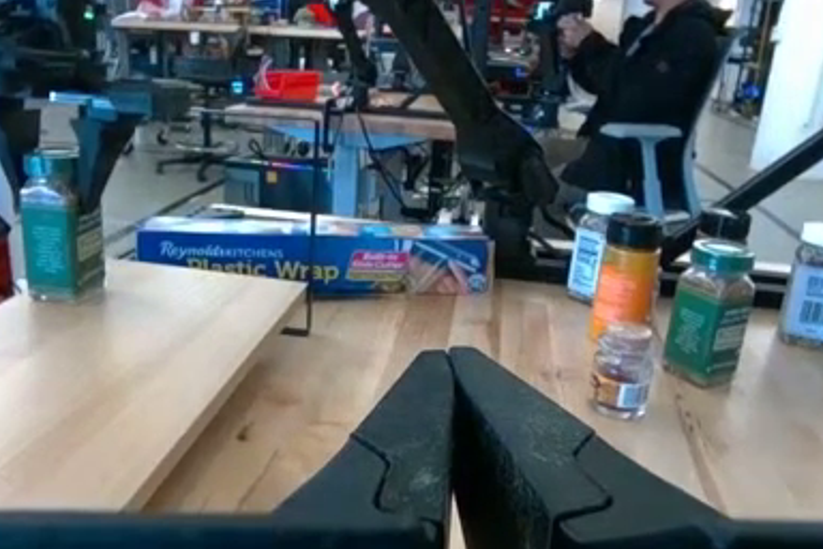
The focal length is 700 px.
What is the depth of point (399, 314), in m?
0.645
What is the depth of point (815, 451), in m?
0.458
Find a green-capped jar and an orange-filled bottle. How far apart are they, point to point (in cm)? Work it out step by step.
Green-capped jar: at (714, 292), depth ≈ 52.6 cm
Orange-filled bottle: at (629, 273), depth ≈ 58.0 cm
Offset in the image plane ≈ 4.8 cm
Depth offset = 58.0 − 52.6 = 5.4 cm
Straight-line distance = √(offset in the image plane² + depth offset²) = √(4.8² + 5.4²) = 7.2 cm
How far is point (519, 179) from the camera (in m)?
0.709
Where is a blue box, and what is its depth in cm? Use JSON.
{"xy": [378, 256], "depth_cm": 68.2}
